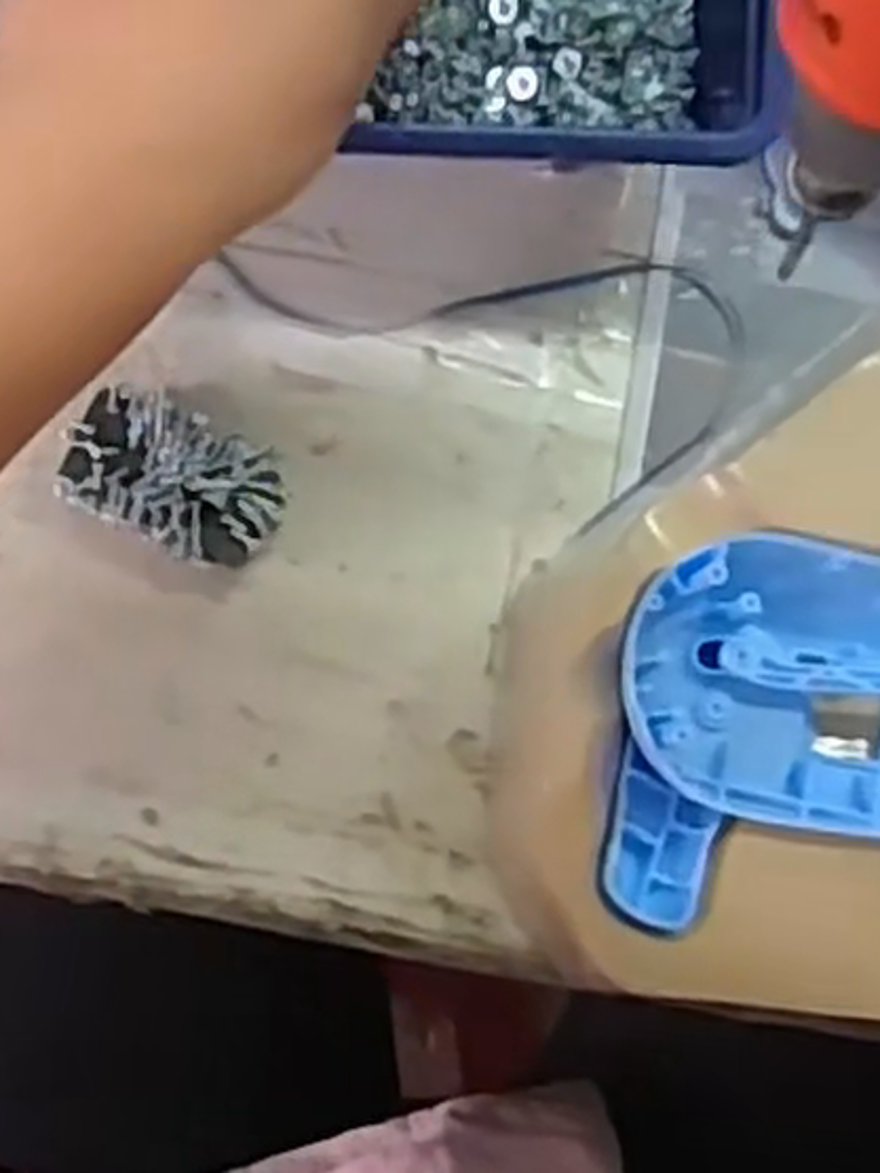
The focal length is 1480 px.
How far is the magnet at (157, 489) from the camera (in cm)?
36.2
